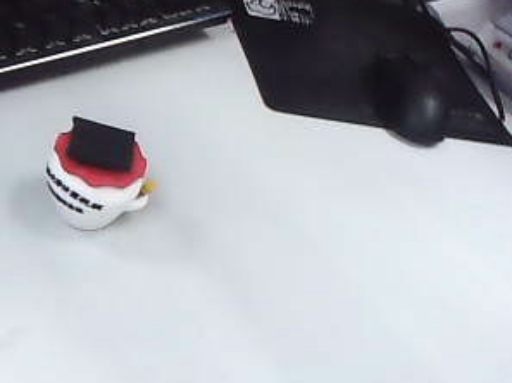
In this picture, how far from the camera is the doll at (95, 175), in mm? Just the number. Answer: 413
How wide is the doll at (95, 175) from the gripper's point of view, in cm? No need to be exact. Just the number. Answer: 5
